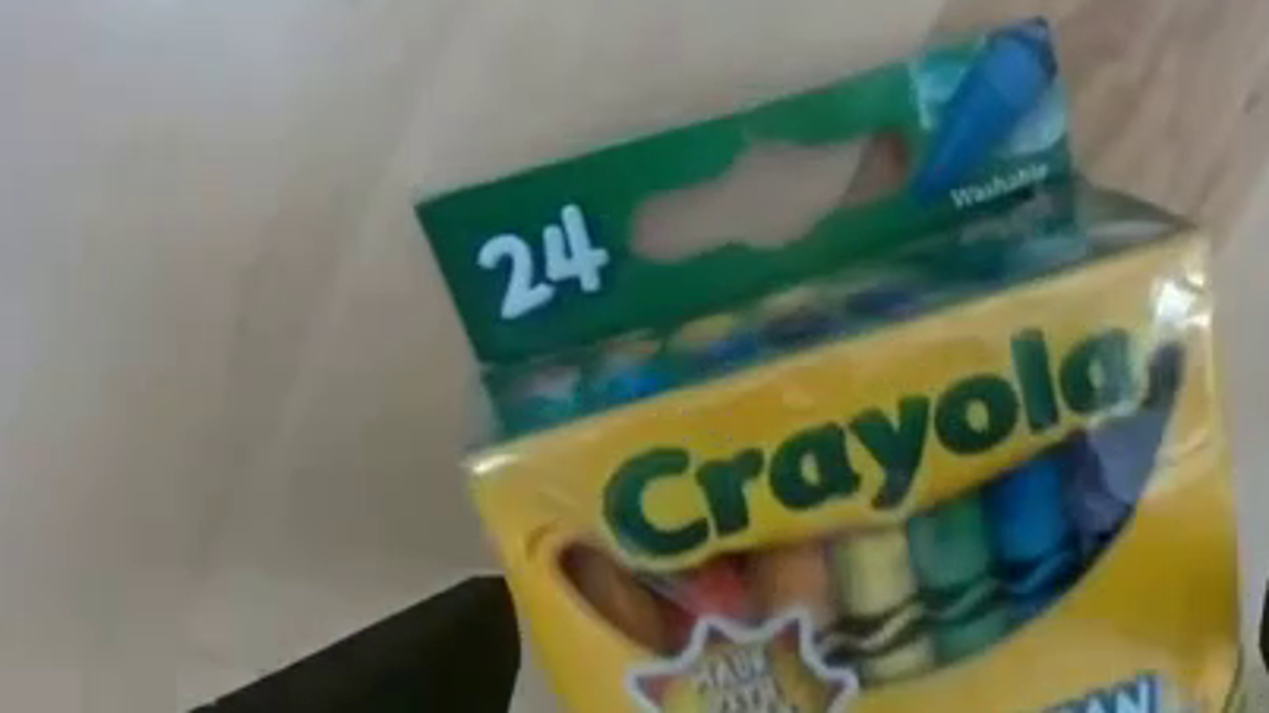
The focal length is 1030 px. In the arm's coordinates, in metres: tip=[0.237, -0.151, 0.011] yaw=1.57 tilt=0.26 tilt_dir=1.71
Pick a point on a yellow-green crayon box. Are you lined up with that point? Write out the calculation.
Yellow-green crayon box: at (850, 471)
Spot straight below the gripper: (887, 618)
Offset right in the image: about -0.009 m
Offset up in the image: about 0.023 m
Image right, in the arm's axes = (cos(yaw), sin(yaw)) = (cos(1.57), sin(1.57)) = (0.001, 1.000)
Image up, in the arm's axes = (-sin(yaw), cos(yaw)) = (-1.000, 0.001)
Move = offset right * image right + offset up * image up = -0.009 * (0.001, 1.000) + 0.023 * (-1.000, 0.001) = (-0.023, -0.009) m
New position = tip + move = (0.237, -0.151) + (-0.023, -0.009) = (0.214, -0.160) m
Distance to move = sqrt((-0.023)^2 + (-0.009)^2) = 0.025 m
Lined up (within 0.02 m)? 0.025 >= 0.02, so no
